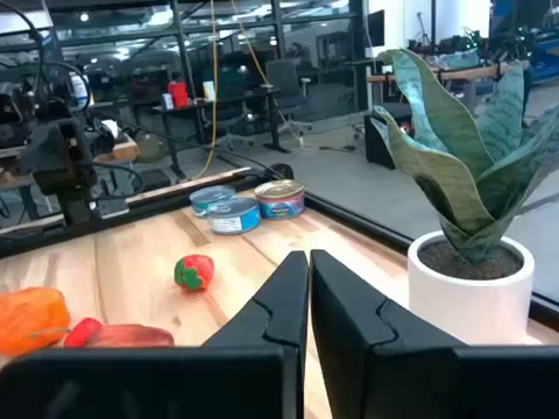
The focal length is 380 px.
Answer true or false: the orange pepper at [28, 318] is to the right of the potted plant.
false
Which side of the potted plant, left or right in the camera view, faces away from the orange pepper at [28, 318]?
right
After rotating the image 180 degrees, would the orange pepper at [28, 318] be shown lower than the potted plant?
no
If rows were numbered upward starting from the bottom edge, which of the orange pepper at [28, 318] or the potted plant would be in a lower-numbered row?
the orange pepper
